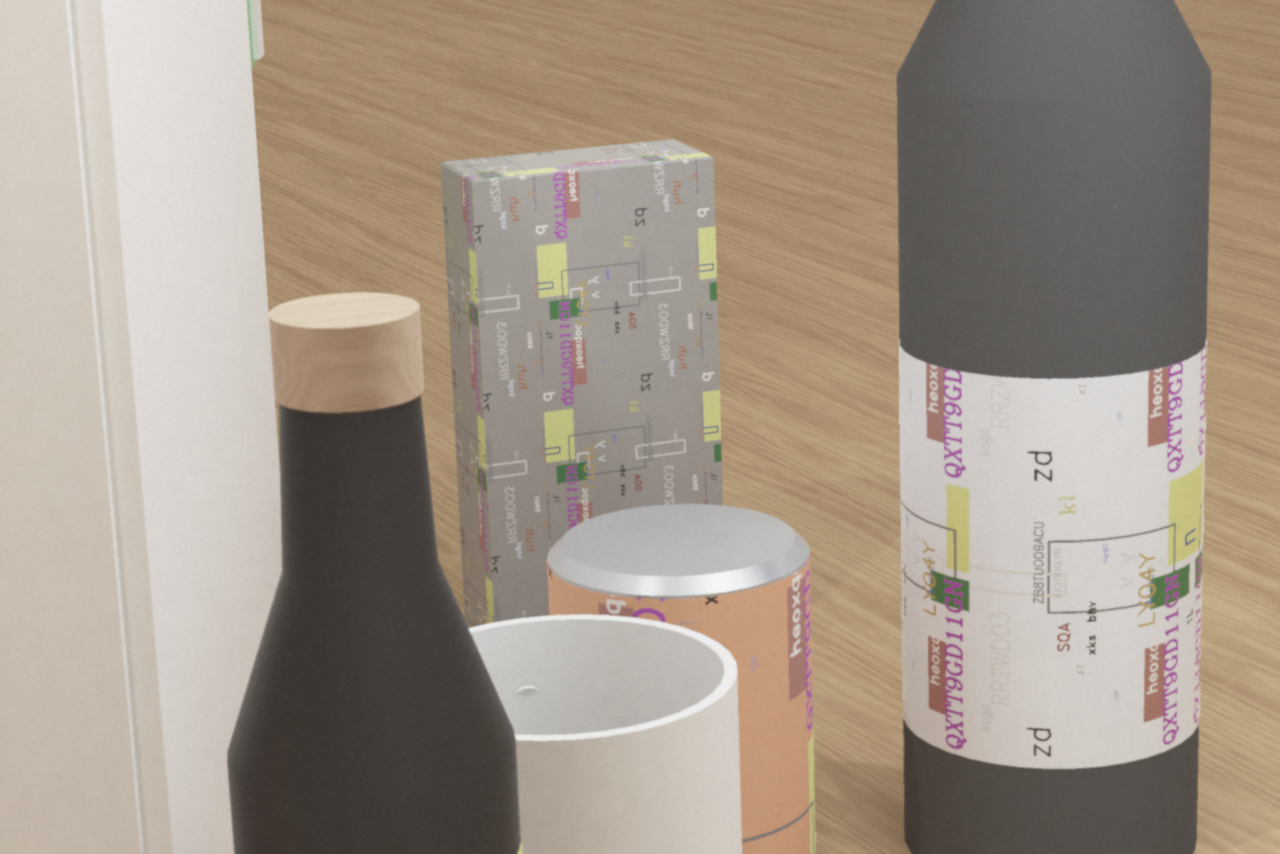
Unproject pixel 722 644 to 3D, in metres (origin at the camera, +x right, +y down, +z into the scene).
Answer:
(0.022, 0.059, 0.796)

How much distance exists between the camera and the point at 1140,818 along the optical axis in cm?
84.6

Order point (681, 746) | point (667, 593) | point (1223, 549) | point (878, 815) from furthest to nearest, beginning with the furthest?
point (1223, 549) > point (878, 815) > point (667, 593) > point (681, 746)

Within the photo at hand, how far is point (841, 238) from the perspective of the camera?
1717mm

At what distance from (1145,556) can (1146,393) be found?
1.87 inches

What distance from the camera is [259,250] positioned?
36.01 inches

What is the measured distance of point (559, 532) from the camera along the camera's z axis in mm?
999

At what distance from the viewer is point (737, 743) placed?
71.8 centimetres

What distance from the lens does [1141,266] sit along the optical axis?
2.626 feet

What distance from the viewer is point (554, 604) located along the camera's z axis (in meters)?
0.818

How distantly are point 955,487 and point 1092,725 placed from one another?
79 millimetres

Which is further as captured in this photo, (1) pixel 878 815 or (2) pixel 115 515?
(1) pixel 878 815

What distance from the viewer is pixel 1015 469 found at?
814 mm

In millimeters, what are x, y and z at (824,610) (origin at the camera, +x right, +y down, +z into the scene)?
(69, 68, 1092)

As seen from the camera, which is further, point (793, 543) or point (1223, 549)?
point (1223, 549)

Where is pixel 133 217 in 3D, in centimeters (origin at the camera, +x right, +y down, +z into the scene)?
(-12.6, -5.2, 72.6)

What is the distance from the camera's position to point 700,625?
0.793 meters

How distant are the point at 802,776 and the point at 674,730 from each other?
0.147 metres

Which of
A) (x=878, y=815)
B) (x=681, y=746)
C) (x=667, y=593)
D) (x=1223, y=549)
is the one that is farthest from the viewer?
(x=1223, y=549)

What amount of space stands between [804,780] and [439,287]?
2.740 feet

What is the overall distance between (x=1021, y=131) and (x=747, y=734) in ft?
0.592

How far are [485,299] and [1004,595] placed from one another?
0.751 ft
